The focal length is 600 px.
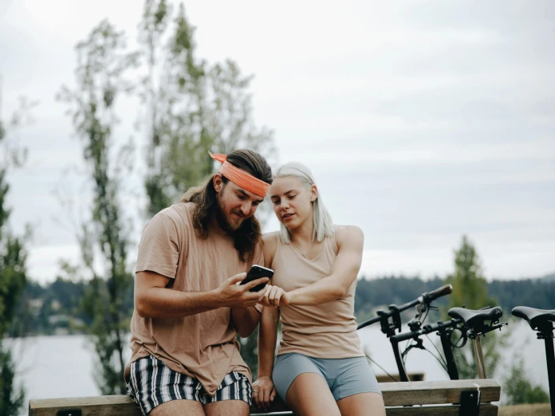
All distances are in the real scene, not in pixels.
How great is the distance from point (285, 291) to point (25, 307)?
13.1 m

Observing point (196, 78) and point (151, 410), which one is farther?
point (196, 78)

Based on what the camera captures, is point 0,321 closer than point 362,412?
No

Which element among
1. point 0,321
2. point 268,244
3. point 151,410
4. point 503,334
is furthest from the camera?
point 503,334

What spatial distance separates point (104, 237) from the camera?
15190 mm

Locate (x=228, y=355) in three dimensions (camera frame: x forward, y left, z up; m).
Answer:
(3.19, 0.26, -0.78)

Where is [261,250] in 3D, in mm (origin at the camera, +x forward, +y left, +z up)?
(3530, 97, -251)

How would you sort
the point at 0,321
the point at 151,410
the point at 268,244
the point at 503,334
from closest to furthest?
the point at 151,410
the point at 268,244
the point at 0,321
the point at 503,334

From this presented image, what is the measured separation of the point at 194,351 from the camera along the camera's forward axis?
307 cm

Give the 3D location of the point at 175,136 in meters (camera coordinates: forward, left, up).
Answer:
(15.62, 2.68, 1.87)

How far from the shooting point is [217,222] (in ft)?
10.9

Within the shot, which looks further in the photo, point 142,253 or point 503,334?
point 503,334

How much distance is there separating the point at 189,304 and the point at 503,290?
15.4 meters

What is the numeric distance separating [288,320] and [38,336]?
13335mm

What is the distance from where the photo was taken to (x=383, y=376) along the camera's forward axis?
631 cm

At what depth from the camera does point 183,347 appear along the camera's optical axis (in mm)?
3064

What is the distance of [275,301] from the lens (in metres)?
3.16

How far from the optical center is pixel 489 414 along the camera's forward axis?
3731 millimetres

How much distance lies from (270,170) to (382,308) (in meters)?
1.81

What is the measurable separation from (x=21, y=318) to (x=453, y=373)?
1303 cm

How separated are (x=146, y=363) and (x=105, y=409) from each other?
1.28 ft

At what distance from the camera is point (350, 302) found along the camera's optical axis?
350 cm

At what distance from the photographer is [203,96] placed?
637 inches
